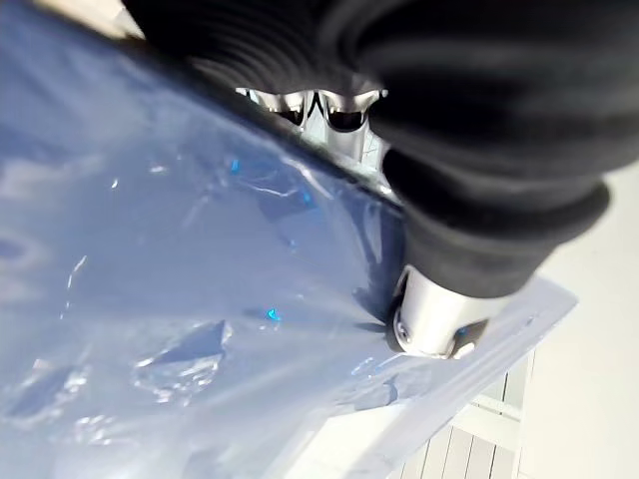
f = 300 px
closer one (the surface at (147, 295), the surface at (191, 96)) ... The surface at (191, 96).
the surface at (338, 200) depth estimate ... 7 centimetres.
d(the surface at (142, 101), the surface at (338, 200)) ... 4 centimetres.
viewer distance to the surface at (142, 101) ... 6 centimetres.
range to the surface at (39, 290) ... 7 centimetres.
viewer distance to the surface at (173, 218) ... 8 centimetres.
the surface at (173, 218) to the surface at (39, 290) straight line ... 4 centimetres.
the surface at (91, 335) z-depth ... 8 centimetres.
